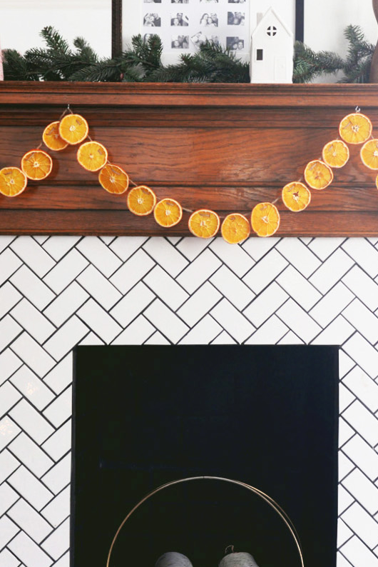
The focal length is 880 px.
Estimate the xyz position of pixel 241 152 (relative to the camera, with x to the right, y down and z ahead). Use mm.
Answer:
(125, -313, 2092)

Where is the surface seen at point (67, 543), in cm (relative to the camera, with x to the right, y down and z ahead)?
(-30, 63, 217)

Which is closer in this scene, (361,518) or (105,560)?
(361,518)

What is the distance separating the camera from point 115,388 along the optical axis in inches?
97.9

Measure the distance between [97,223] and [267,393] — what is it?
2.42ft

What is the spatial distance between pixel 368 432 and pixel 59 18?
4.18 feet

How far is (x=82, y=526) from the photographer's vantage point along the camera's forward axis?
2.33 metres

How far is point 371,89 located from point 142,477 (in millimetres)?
1239

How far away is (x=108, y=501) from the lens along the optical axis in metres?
2.52

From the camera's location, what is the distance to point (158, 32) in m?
2.18

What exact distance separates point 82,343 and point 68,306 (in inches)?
3.8

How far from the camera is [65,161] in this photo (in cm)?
209

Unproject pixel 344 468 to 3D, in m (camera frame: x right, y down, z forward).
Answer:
(0.38, 0.45, 2.18)

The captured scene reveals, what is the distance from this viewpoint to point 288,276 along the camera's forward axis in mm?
2161

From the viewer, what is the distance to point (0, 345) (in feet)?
7.10

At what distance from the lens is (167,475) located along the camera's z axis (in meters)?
2.50

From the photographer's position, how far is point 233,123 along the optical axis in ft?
6.80

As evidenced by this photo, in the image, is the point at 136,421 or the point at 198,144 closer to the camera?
the point at 198,144

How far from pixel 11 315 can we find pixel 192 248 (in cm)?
47

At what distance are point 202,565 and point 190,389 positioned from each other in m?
0.51
